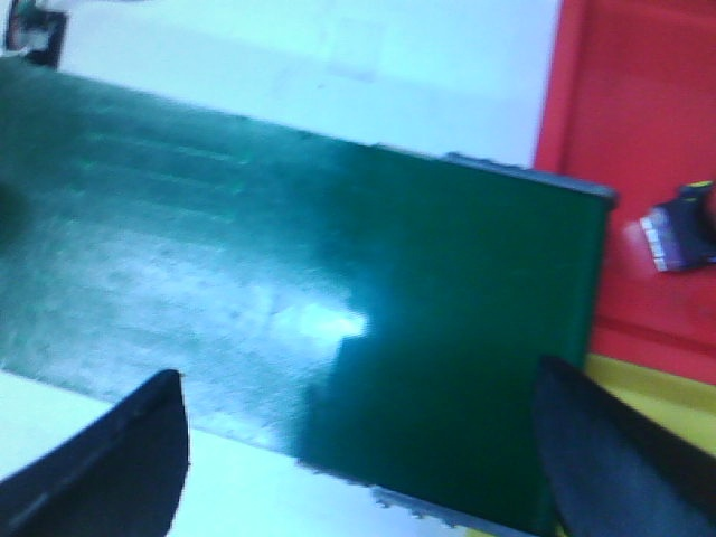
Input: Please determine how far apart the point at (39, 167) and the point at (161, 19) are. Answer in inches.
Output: 5.6 inches
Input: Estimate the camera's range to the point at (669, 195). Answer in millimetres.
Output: 318 millimetres
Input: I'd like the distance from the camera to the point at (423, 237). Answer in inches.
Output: 9.8 inches
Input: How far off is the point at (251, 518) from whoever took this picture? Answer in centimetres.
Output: 29.8 centimetres
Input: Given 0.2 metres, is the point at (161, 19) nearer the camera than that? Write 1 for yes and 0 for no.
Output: 0
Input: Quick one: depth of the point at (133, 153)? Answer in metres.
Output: 0.262 metres
